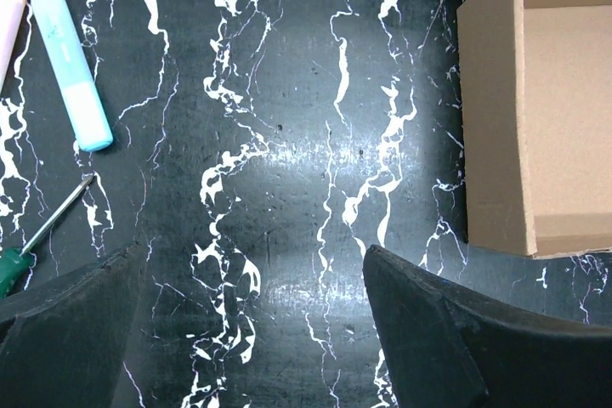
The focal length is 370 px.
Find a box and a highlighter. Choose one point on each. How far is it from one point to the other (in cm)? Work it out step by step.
Box: at (542, 47), depth ≈ 27.9 cm
Highlighter: at (82, 101), depth ≈ 25.3 cm
Offset in the image plane ≈ 34.4 cm
Depth offset = 27.9 − 25.3 = 2.6 cm
Straight-line distance = √(offset in the image plane² + depth offset²) = √(34.4² + 2.6²) = 34.5 cm
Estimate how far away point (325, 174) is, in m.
0.277
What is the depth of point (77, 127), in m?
0.253
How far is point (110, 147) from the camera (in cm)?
27.2
